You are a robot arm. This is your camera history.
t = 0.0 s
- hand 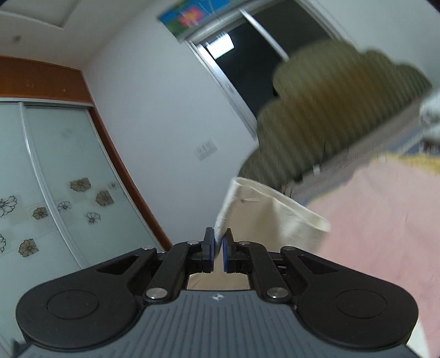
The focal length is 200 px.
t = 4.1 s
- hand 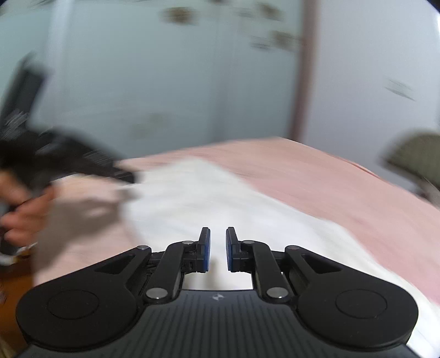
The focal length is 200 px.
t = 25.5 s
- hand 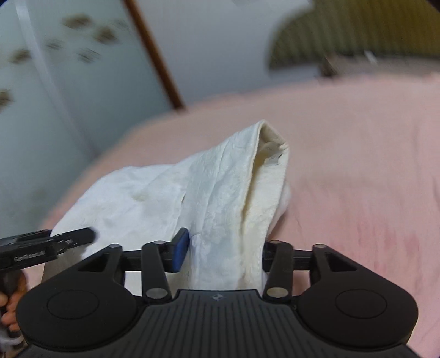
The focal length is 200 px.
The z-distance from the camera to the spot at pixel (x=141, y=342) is 4 centimeters.
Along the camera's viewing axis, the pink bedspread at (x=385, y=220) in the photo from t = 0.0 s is 37 centimeters out.
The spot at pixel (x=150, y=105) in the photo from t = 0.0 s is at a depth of 168 centimeters.
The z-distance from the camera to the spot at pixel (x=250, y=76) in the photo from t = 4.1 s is 110 centimeters.
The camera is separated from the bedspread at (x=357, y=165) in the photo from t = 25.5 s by 23 centimeters.
